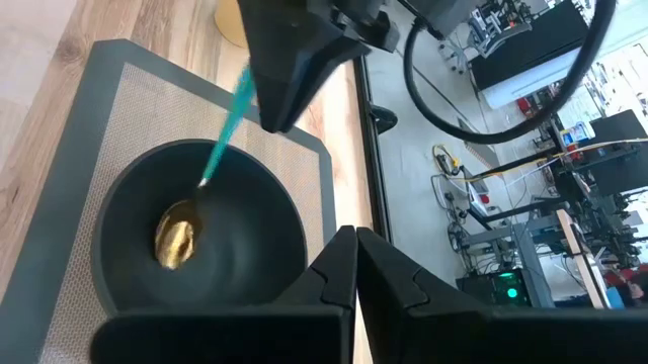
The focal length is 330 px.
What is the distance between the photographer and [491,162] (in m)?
4.56

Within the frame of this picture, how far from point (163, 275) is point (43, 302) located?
0.07m

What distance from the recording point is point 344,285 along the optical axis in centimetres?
6.6

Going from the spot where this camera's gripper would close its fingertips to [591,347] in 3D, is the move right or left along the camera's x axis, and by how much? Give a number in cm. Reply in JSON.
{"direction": "right", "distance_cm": 1.9}

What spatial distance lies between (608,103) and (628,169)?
2391 millimetres

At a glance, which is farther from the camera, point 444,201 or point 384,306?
point 444,201

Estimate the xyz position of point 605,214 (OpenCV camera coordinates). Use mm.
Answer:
(2321, 258, 2679)

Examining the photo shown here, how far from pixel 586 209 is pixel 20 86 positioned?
3.41 m

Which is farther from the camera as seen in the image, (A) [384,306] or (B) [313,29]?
(B) [313,29]

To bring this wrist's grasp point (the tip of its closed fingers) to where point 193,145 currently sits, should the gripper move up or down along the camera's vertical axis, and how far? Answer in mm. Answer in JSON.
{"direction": "up", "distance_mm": 46}

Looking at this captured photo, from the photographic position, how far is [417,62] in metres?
3.81

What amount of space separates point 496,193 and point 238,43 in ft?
13.17

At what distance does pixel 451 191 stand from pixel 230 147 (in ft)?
10.67

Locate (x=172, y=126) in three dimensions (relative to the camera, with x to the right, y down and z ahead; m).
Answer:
(-0.138, -0.052, 0.298)

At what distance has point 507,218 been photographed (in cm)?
305.9

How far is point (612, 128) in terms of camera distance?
2.58m

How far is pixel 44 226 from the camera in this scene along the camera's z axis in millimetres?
207

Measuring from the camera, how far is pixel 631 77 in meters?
4.13

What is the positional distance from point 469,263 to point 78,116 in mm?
3135

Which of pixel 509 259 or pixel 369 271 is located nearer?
pixel 369 271

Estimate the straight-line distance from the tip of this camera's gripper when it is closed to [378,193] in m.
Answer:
0.40

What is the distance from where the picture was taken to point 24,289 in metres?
0.19

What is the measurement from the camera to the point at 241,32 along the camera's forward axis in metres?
0.39

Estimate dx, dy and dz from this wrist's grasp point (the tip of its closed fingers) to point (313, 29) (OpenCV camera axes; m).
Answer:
(-0.016, -0.096, 0.056)

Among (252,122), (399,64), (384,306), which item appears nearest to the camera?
(384,306)

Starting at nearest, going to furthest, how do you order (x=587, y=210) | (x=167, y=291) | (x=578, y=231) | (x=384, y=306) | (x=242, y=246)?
(x=384, y=306)
(x=167, y=291)
(x=242, y=246)
(x=578, y=231)
(x=587, y=210)

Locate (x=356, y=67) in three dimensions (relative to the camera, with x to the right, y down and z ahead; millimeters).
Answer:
(62, -220, 619)
